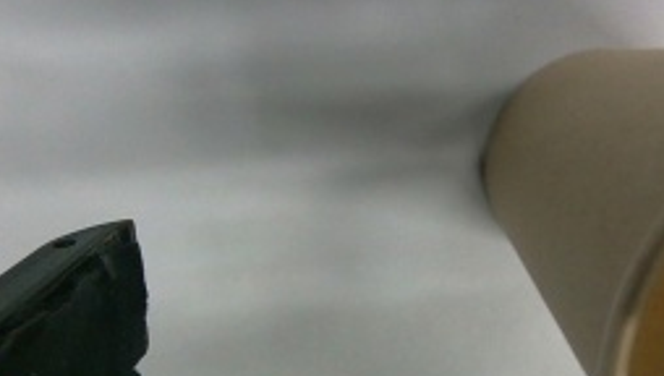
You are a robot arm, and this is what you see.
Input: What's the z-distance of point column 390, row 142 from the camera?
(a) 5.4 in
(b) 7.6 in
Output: a
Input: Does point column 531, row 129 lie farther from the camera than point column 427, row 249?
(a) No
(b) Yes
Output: a
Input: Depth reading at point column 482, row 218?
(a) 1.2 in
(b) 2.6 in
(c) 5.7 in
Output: c
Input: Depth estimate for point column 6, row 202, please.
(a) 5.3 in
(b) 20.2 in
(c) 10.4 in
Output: a
